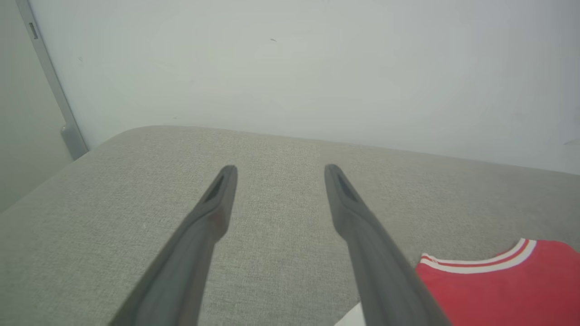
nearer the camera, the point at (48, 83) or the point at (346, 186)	point at (346, 186)
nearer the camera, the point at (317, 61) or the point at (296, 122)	point at (317, 61)
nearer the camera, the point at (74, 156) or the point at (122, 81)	point at (122, 81)
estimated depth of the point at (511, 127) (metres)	0.560
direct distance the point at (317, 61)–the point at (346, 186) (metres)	0.497
